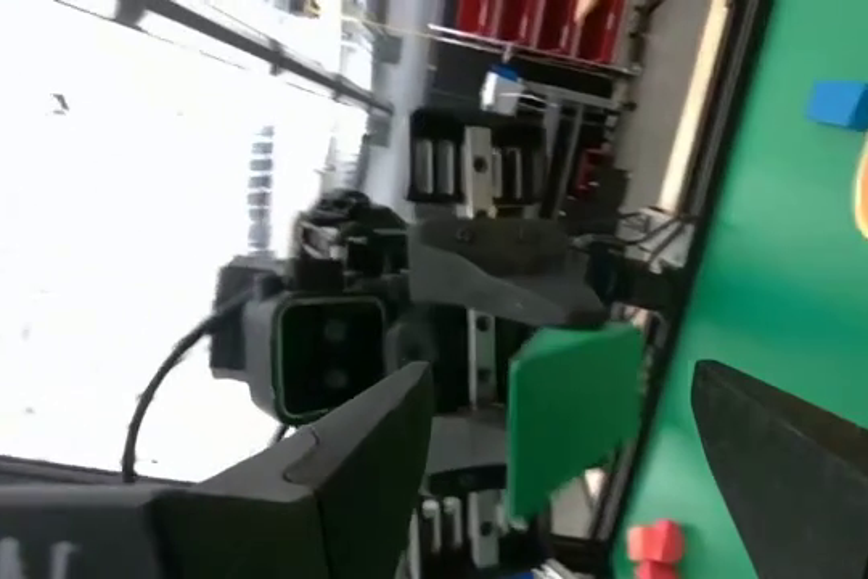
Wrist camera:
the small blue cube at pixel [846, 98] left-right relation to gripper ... Right
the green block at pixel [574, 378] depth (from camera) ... 11.2cm
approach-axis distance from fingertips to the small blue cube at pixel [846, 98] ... 28.1cm
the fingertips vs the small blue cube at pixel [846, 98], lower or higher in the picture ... Lower
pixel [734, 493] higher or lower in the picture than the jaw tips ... Lower
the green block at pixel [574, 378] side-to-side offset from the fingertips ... 0.3cm to the right
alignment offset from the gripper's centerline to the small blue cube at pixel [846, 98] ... 21.9cm to the right, 5.6cm up
